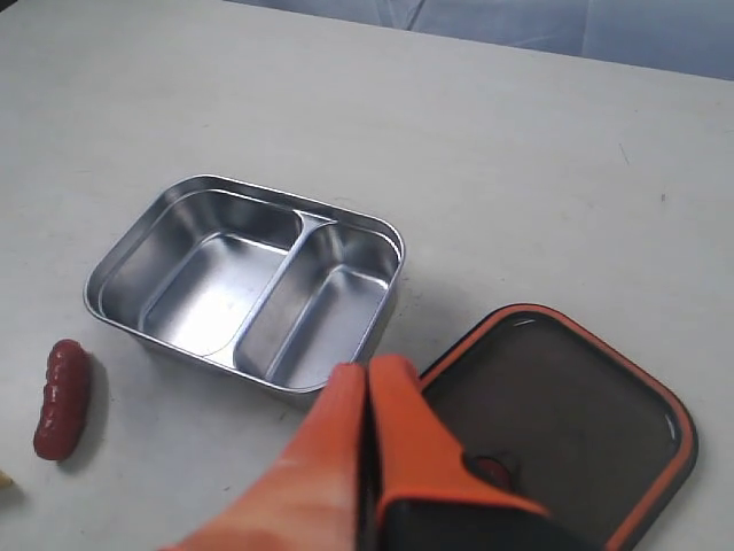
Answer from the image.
**Question:** how far is the steel lunch box located at (247, 281) from pixel (658, 427) in real life
**Answer:** Approximately 31.6 centimetres.

**Question:** How far does the camera sit from the steel lunch box located at (247, 281)?
**Answer:** Approximately 47.2 centimetres.

**Question:** Is distance camera to the dark lid located at (562, 419) smaller than 30 centimetres? True or false?
**Answer:** False.

**Question:** Using depth, how far is the red sausage located at (63, 397) from the dark lid located at (562, 419)?
**Answer:** Approximately 34.2 centimetres.

**Question:** Based on this photo, what's the distance between pixel (658, 152) and pixel (701, 109)?
**Answer:** Approximately 7.5 centimetres.

**Question:** Is pixel (416, 432) in front of pixel (658, 152), as seen from the camera? True or false?
**Answer:** True.

